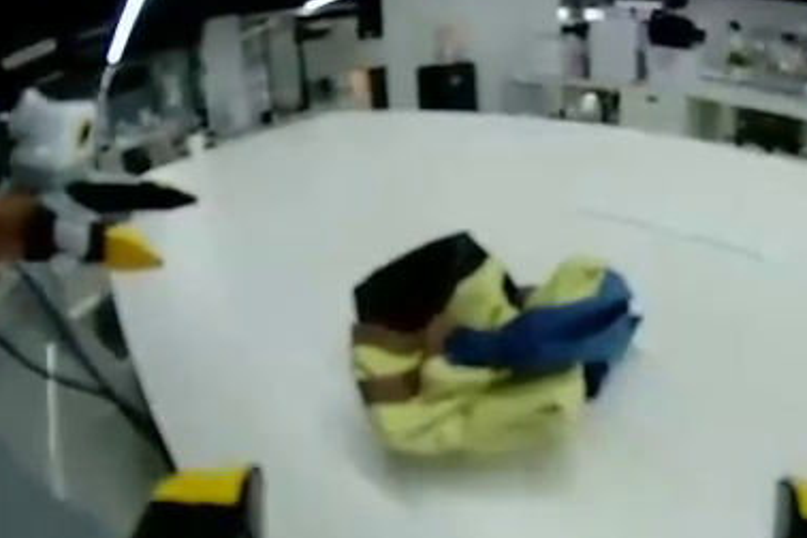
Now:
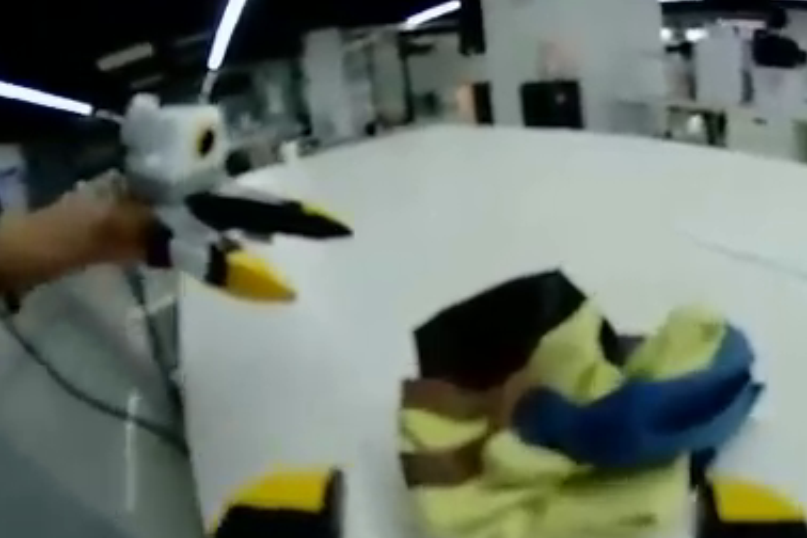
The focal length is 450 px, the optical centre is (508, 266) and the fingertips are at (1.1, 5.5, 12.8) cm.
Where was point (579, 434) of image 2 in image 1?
[493, 352]
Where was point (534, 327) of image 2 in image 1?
[448, 278]
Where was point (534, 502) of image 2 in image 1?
[465, 407]
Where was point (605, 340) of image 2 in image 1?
[507, 289]
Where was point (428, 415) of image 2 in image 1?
[374, 350]
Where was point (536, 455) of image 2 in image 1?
[463, 371]
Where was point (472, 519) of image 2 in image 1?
[419, 427]
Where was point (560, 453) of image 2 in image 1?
[480, 368]
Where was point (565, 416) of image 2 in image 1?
[481, 342]
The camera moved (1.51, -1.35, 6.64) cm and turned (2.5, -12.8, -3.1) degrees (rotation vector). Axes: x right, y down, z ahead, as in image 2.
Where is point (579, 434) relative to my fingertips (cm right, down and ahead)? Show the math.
In image 1: (493, 352)
Lens distortion: too large to triangulate
Depth ≈ 19.6 cm
Right of the camera ≈ 3.3 cm
Down from the camera ≈ 7.7 cm
From the fingertips = (right, down, depth) − fingertips = (3.3, 7.7, 19.6) − (1.1, 5.5, 12.8) = (2.2, 2.2, 6.8) cm
Between the fingers? no
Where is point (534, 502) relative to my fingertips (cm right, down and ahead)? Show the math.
In image 1: (465, 407)
Lens distortion: too large to triangulate
Depth ≈ 18.6 cm
Right of the camera ≈ 1.2 cm
Down from the camera ≈ 10.8 cm
From the fingertips = (right, down, depth) − fingertips = (1.2, 10.8, 18.6) − (1.1, 5.5, 12.8) = (0.1, 5.3, 5.8) cm
Between the fingers? no
